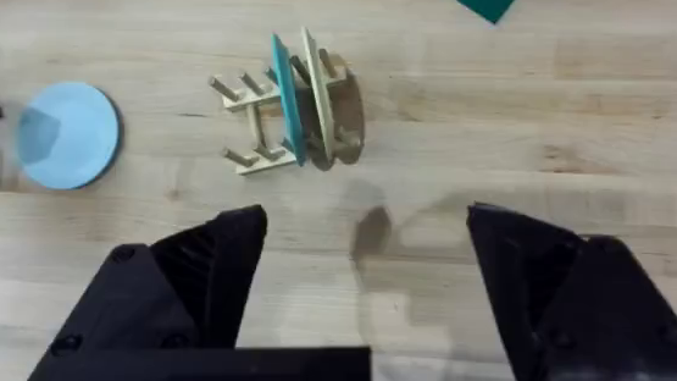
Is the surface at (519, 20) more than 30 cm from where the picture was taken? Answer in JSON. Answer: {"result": true}
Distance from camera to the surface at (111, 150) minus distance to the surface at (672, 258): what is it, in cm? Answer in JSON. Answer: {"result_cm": 8.7}
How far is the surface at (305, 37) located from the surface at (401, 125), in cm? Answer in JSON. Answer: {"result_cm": 14.1}
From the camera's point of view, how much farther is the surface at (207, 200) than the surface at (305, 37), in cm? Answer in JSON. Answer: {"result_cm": 12.1}
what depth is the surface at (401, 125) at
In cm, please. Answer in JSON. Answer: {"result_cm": 44.0}
